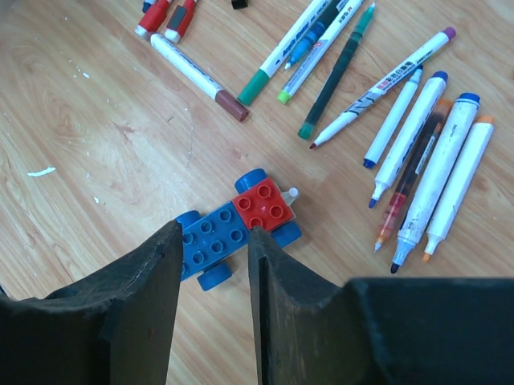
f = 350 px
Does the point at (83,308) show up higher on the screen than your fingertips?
no
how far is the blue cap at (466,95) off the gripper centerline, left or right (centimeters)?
right: 17.4
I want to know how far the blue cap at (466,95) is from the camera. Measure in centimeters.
24.1
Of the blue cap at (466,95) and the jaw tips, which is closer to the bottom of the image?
the jaw tips
